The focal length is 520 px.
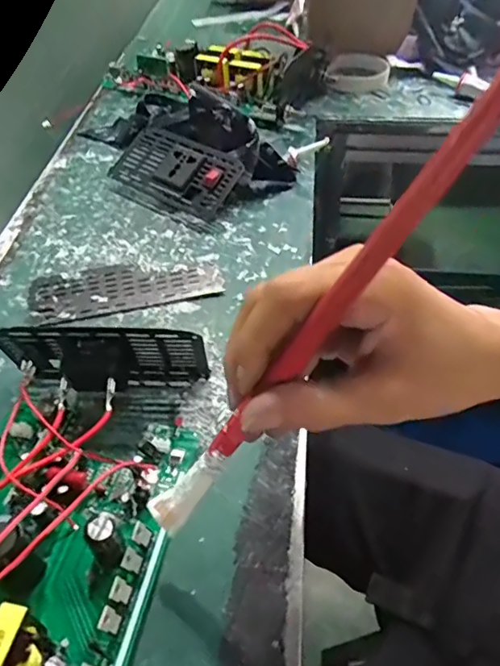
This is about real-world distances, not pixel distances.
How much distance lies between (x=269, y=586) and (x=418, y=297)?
0.590ft

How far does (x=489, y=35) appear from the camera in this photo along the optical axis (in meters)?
0.672

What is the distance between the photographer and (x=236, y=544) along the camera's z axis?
294mm

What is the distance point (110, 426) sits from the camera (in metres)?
0.344

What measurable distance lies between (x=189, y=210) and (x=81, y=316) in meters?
0.151

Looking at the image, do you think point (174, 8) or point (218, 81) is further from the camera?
point (174, 8)

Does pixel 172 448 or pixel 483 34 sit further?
pixel 483 34

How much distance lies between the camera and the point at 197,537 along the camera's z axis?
11.65 inches

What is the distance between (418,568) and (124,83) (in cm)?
63.9

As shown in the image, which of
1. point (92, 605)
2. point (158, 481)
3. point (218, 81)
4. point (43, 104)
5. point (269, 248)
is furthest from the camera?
point (43, 104)

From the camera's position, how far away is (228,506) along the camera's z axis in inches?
12.13

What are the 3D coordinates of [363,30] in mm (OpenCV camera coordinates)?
(149, -398, 678)

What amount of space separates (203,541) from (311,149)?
401 millimetres

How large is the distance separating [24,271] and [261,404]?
0.325 meters

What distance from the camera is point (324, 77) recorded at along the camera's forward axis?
64.9cm

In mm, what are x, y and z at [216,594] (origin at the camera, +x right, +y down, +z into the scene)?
(-18, 141, 277)

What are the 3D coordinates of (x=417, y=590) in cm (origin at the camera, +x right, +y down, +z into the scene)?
(13.8, 21.2, 42.4)

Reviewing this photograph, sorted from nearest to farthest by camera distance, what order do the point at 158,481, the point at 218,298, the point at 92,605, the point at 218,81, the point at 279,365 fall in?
the point at 279,365
the point at 92,605
the point at 158,481
the point at 218,298
the point at 218,81

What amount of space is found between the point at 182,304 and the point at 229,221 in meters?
0.115

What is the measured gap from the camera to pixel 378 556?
18.74 inches

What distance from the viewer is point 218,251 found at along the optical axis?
1.512 ft

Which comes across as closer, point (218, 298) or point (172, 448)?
point (172, 448)

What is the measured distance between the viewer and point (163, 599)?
273mm
